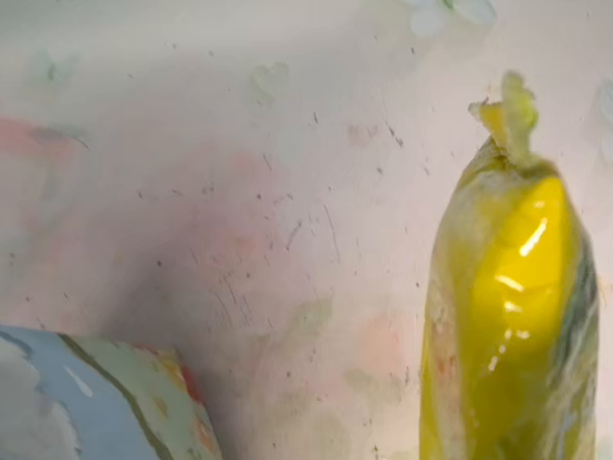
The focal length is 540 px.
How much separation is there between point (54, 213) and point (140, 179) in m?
0.07

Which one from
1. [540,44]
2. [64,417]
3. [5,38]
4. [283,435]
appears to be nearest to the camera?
[64,417]

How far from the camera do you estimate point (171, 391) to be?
422 millimetres

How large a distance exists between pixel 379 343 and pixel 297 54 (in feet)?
0.91

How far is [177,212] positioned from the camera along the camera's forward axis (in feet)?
1.77

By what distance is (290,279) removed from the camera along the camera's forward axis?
1.636 ft

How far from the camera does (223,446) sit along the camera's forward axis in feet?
1.55

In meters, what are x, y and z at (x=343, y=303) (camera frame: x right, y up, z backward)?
(0.035, -0.060, -0.481)

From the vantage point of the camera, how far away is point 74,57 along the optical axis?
61.0 centimetres

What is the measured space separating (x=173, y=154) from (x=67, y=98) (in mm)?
116

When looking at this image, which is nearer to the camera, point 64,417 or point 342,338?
point 64,417

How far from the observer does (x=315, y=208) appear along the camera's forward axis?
1.675 feet

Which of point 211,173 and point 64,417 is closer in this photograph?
point 64,417

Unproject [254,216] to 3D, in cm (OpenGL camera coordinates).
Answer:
(-3.9, 1.1, -52.2)

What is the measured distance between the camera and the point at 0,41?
63.3 cm

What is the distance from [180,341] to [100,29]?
30.4 centimetres

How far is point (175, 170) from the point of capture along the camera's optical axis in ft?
1.81
